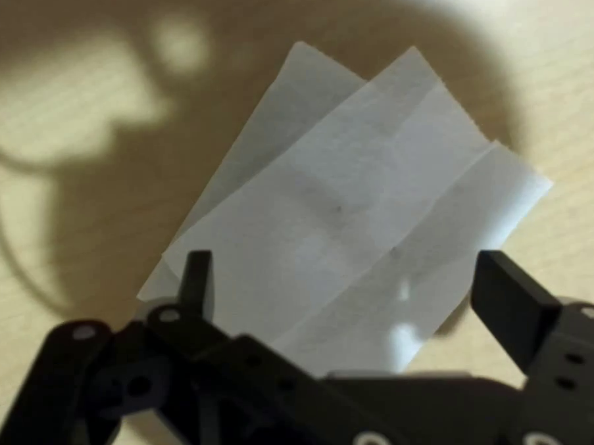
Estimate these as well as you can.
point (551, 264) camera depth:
23.5 cm
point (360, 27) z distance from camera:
20.0 cm
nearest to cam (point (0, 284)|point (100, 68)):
point (100, 68)
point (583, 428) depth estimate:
7.5 cm
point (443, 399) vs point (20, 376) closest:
point (443, 399)
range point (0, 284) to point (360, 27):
22.0 cm
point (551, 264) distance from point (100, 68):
22.4 cm
